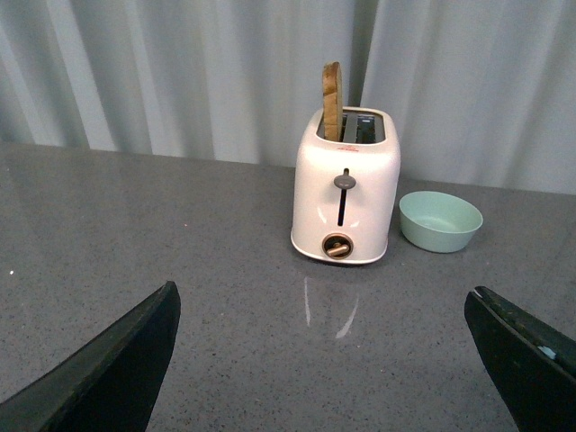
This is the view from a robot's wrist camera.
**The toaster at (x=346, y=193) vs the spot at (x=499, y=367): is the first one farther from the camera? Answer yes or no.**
Yes

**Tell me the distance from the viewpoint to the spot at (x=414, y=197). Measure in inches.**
23.3 in

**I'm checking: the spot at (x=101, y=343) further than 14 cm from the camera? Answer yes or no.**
No

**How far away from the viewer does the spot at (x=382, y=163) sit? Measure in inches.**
16.0 in

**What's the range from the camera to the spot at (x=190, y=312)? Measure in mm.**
412 mm

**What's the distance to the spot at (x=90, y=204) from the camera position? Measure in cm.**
62.1 cm

